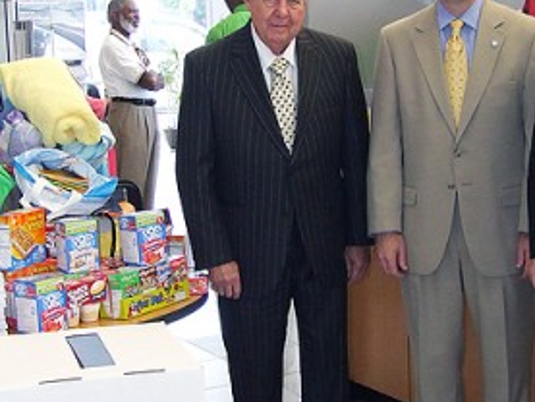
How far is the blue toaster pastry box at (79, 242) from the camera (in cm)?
304.1
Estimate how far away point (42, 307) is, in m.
2.947
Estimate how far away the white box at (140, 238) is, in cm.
315.4
